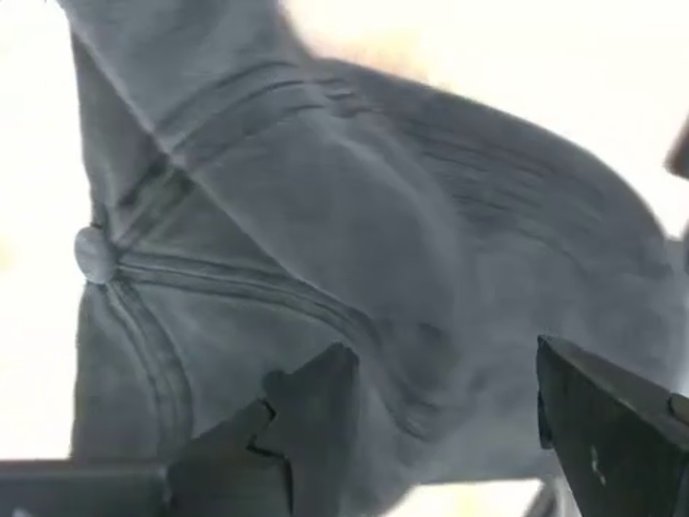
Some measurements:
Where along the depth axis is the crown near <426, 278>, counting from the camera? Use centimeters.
The crown near <426, 278> sits about 15.7 cm away.

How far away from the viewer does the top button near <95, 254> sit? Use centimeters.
Maybe 14.7 cm.

